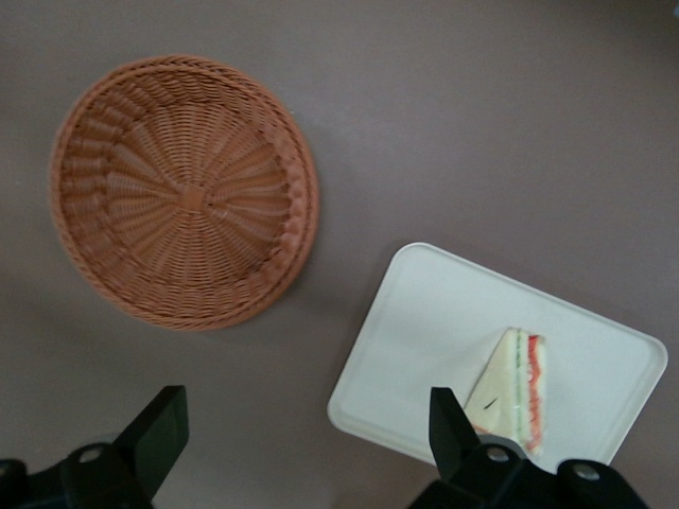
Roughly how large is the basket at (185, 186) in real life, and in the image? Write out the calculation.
Physical span ≈ 29.0 cm
Opposite edges: (184, 56), (184, 329)
Span in the image = 329 - 56 = 273 px
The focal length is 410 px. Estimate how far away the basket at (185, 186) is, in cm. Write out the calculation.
Distance = focal length · physical span / span in the image = 410 · 29.0 / 273 = 43.6 cm
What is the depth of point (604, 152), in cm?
48.2
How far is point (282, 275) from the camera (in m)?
0.451
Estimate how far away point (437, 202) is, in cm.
49.3
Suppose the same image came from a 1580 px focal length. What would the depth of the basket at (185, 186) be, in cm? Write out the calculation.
Distance = focal length · physical span / span in the image = 1580 · 29.0 / 273 = 167.8 cm
